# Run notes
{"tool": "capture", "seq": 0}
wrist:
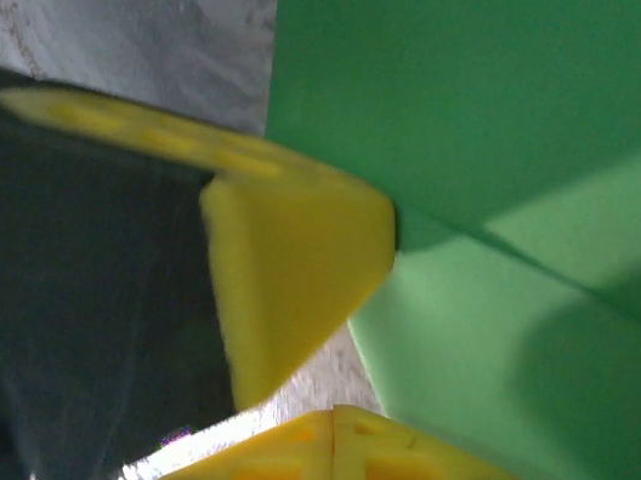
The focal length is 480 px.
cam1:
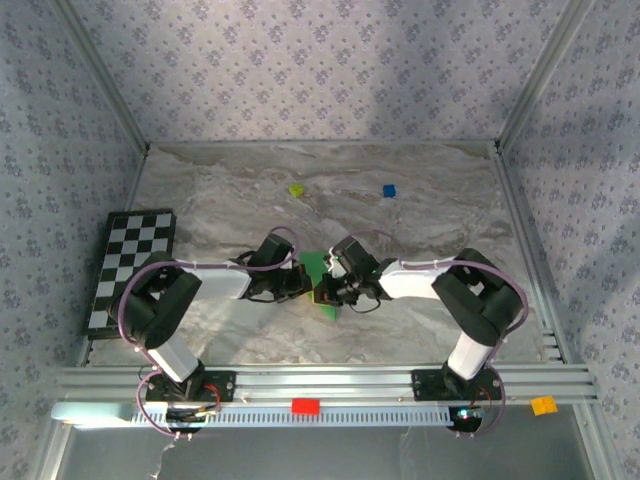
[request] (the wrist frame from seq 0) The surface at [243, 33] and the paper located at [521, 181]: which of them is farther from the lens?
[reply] The surface at [243, 33]
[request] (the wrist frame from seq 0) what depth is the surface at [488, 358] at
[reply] 8.1 cm
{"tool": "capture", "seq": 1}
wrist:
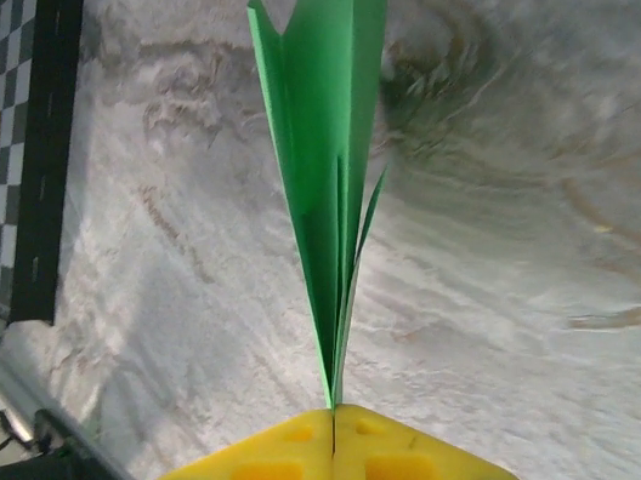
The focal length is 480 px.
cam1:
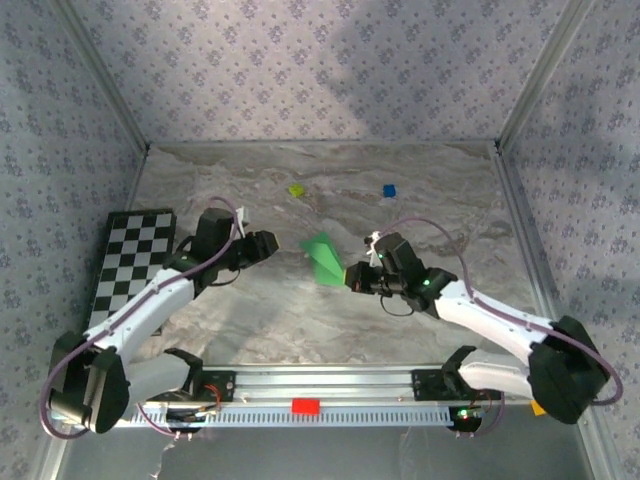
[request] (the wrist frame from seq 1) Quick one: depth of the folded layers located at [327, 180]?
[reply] 10.3 cm
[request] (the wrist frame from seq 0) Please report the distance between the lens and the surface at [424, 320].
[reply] 8.9 cm
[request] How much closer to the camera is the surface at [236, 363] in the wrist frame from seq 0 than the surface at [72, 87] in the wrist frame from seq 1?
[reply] 41.2 cm
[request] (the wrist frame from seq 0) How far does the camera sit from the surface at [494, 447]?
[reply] 8.4 cm
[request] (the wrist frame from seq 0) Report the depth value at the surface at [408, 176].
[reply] 8.4 cm
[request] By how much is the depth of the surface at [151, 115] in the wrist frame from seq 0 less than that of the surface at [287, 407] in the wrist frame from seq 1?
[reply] 16.3 cm
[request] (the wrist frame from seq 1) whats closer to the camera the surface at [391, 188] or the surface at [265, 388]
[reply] The surface at [391, 188]
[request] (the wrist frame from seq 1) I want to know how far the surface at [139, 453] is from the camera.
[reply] 35.4 cm
